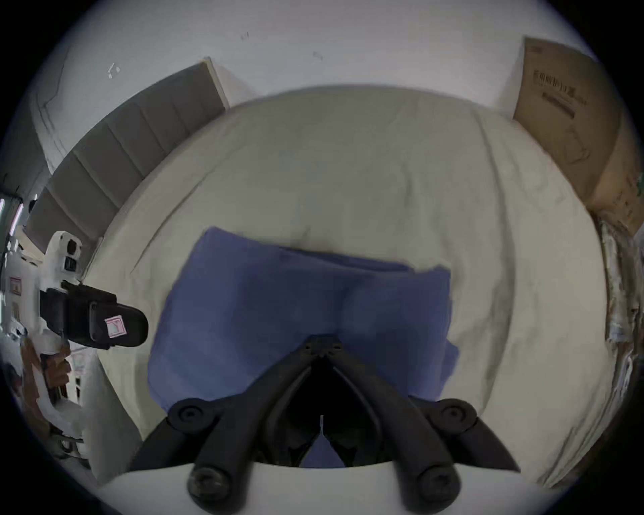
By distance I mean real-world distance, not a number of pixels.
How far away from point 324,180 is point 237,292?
0.164m

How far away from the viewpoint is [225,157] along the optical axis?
0.322m

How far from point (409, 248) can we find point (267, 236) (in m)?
0.141

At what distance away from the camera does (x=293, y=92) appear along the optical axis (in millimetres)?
582

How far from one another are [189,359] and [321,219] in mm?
197

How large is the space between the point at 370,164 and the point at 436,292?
183mm

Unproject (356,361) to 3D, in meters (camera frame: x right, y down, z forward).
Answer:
(0.016, 0.047, 0.078)

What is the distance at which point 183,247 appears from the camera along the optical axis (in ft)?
0.700

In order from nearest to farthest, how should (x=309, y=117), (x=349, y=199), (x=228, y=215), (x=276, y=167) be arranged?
(x=349, y=199) → (x=228, y=215) → (x=276, y=167) → (x=309, y=117)

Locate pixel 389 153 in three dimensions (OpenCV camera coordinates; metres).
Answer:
(0.098, -0.152, 0.240)

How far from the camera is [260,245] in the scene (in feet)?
0.586

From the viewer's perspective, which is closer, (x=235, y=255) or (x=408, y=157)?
(x=235, y=255)

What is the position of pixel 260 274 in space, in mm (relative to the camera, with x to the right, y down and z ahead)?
(-55, 14, 164)

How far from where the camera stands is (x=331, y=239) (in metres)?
0.180

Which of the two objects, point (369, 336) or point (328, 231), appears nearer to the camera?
point (369, 336)

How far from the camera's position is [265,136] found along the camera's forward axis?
1.098 ft

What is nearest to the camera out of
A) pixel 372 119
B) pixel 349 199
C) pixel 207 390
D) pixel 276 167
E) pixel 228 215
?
pixel 207 390

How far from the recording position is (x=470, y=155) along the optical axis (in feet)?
0.733

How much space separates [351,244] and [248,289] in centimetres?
10.2

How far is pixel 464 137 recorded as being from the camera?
0.843 ft

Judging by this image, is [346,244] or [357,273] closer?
[357,273]

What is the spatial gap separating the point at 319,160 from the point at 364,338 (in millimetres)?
235

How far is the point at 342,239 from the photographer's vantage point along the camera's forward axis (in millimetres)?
178
